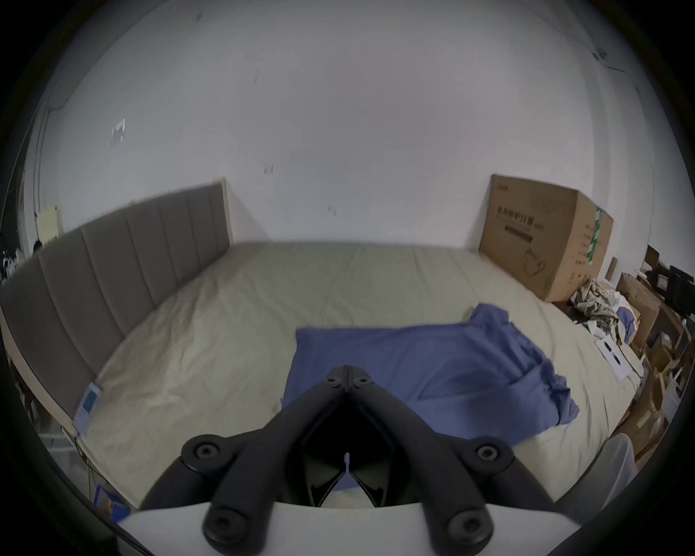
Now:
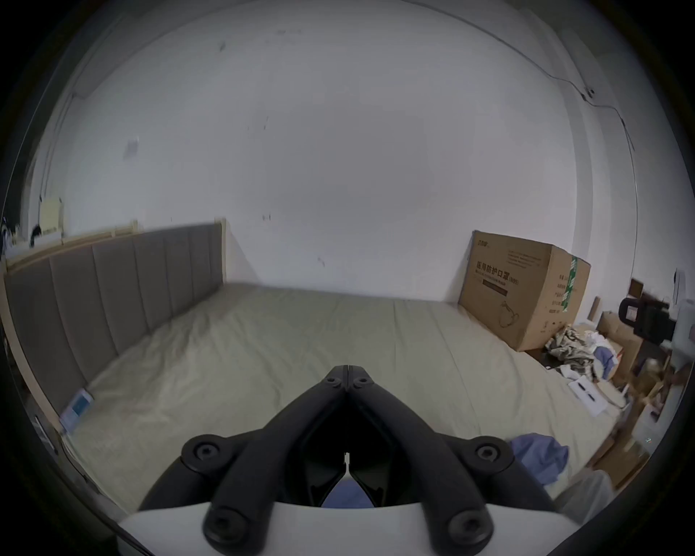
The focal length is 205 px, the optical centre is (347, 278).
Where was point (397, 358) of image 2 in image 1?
[425, 306]
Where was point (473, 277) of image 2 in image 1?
[494, 223]
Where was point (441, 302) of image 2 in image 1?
[462, 248]
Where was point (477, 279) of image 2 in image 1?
[499, 225]
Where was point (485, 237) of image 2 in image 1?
[505, 181]
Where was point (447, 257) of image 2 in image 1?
[466, 201]
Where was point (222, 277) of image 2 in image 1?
[228, 238]
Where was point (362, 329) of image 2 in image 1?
[383, 276]
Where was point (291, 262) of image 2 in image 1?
[300, 214]
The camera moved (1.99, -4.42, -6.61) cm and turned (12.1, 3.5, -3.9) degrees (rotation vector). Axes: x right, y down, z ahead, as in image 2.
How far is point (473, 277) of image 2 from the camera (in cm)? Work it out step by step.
Match in image 1: (494, 223)
Lens distortion: too large to triangulate
Depth ≈ 112.4 cm
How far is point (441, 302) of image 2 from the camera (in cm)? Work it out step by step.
Match in image 1: (462, 248)
Lens distortion: too large to triangulate
Depth ≈ 123.9 cm
